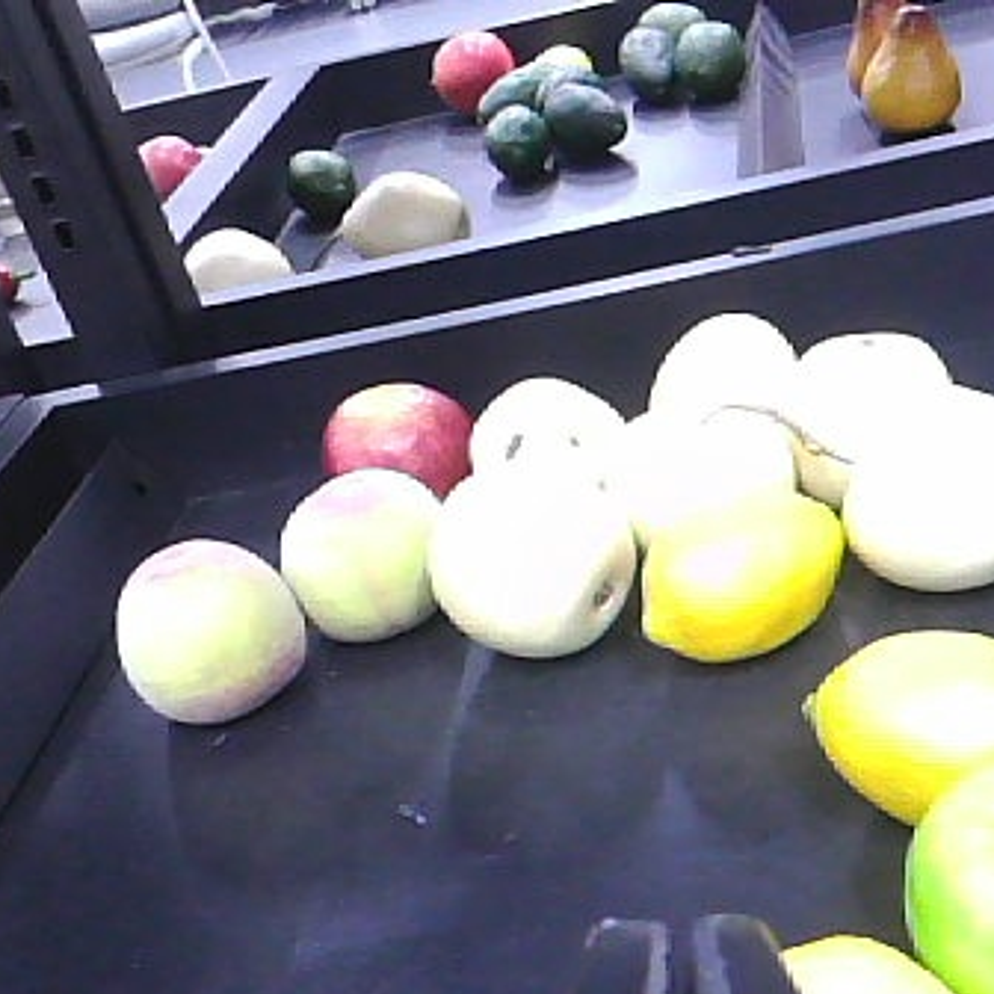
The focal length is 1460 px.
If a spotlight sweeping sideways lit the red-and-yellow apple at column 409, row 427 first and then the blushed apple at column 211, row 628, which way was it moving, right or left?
left
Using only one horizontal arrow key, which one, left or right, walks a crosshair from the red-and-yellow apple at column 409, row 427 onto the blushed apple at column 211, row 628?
left
